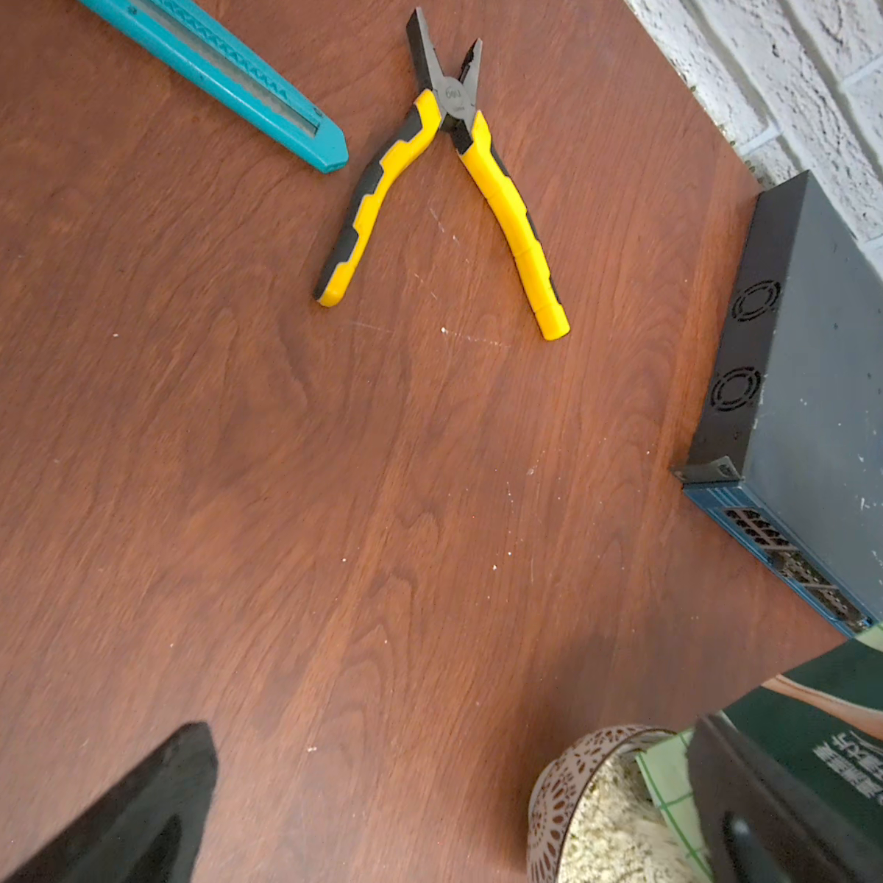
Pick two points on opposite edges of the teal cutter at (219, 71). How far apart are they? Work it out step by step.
Real size ≈ 2.7 cm
Edge pixels: (206, 91), (241, 42)
Size in pixels = √((241 − 206)² + (91 − 42)²) = 60 px
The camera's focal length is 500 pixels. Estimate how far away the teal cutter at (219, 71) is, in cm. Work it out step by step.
Distance = focal length × real size ÷ size in pixels = 500 × 2.7 ÷ 60 = 22.5 cm
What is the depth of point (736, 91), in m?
0.433
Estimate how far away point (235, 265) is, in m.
0.215
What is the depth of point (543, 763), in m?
0.276
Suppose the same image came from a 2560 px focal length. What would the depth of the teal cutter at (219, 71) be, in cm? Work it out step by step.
Distance = focal length × real size ÷ size in pixels = 2560 × 2.7 ÷ 60 = 115.2 cm
